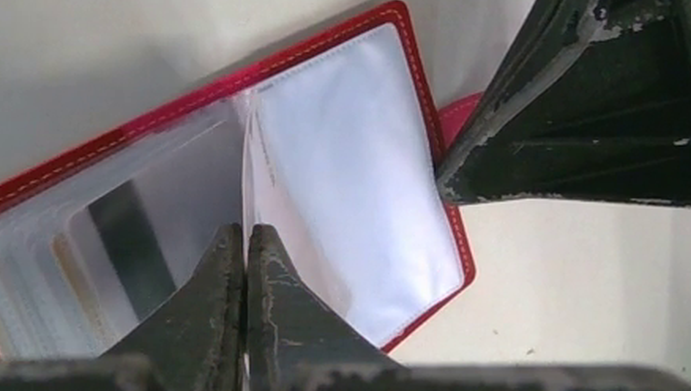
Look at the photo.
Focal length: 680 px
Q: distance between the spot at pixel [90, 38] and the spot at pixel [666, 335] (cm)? 31.2
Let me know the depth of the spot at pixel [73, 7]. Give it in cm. 15.2
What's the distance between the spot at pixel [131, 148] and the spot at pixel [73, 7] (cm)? 3.6
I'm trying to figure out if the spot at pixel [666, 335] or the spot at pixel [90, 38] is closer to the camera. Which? spot at pixel [90, 38]
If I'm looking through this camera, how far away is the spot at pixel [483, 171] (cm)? 21.3
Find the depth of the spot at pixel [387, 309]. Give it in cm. 21.4
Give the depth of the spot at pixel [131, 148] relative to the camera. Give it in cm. 15.7
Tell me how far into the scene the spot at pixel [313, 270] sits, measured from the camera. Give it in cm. 18.9
